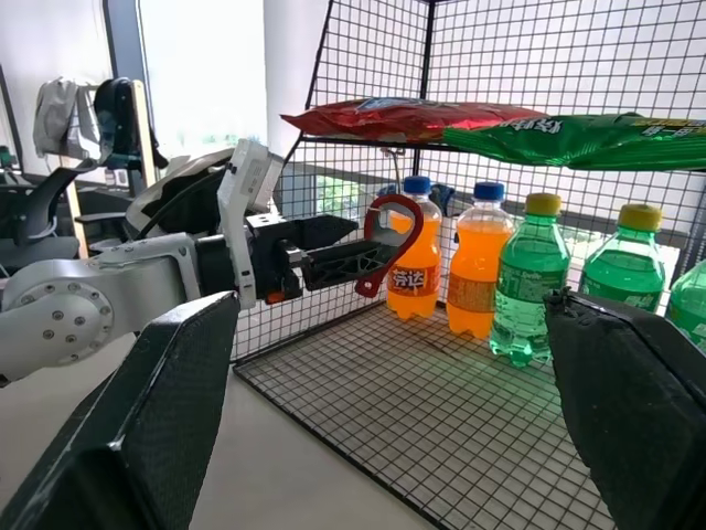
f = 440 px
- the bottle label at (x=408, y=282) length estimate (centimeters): 5.5
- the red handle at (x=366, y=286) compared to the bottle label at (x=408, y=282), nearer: red handle
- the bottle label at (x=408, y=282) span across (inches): 1.3
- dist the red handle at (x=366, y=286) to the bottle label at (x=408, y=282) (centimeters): 12.0
